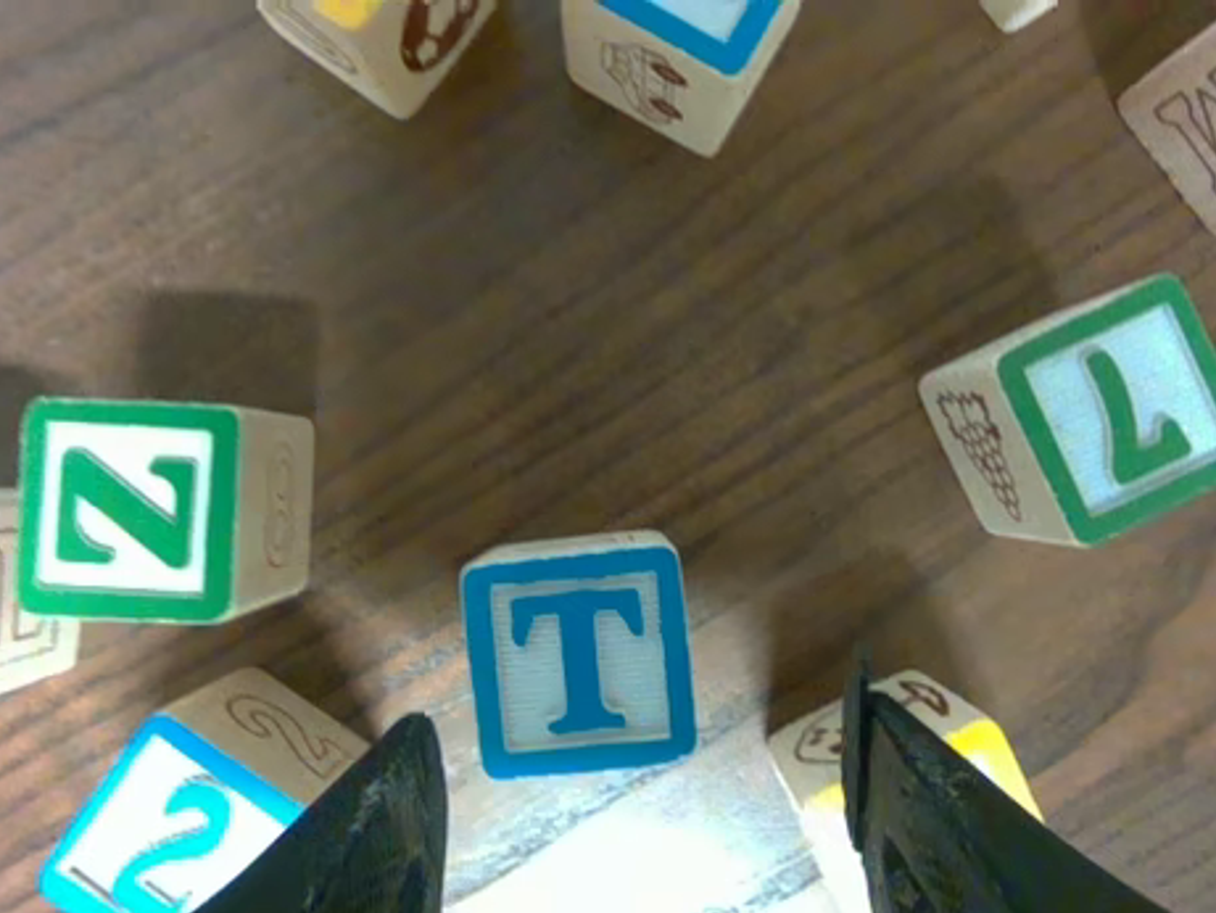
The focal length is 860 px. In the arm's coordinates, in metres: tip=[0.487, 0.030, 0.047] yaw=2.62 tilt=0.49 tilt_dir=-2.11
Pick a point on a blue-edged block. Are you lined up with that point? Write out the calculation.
Blue-edged block: pixel (573, 602)
Going straight down, the gripper lands at: (624, 738)
Error right in the picture ≈ -0.007 m
Error up in the picture ≈ 0.018 m
Picture right, in the arm's axes = (cos(yaw), sin(yaw)) = (cos(2.62), sin(2.62)) = (-0.867, 0.498)
Picture up, in the arm's axes = (-sin(yaw), cos(yaw)) = (-0.498, -0.867)
Move = error right * picture right + error up * picture up = -0.007 * (-0.867, 0.498) + 0.018 * (-0.498, -0.867) = (-0.003, -0.019) m
Target = tip + move = (0.487, 0.030) + (-0.003, -0.019) = (0.484, 0.011) m
Length of the move = sqrt((-0.003)^2 + (-0.019)^2) = 0.019 m
Lined up (within 0.02 m)? 0.019 < 0.02, so yes
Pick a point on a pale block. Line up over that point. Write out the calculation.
Pale block: pixel (1085, 412)
Going straight down, the gripper lands at: (624, 738)
Error right in the picture ≈ 0.063 m
Error up in the picture ≈ 0.044 m
Picture right, in the arm's axes = (cos(yaw), sin(yaw)) = (cos(2.62), sin(2.62)) = (-0.867, 0.498)
Picture up, in the arm's axes = (-sin(yaw), cos(yaw)) = (-0.498, -0.867)
Move = error right * picture right + error up * picture up = 0.063 * (-0.867, 0.498) + 0.044 * (-0.498, -0.867) = (-0.077, -0.007) m
Target = tip + move = (0.487, 0.030) + (-0.077, -0.007) = (0.410, 0.023) m
Length of the move = sqrt((-0.077)^2 + (-0.007)^2) = 0.077 m
Lined up to begin with (within 0.02 m)? 0.077 >= 0.02, so no
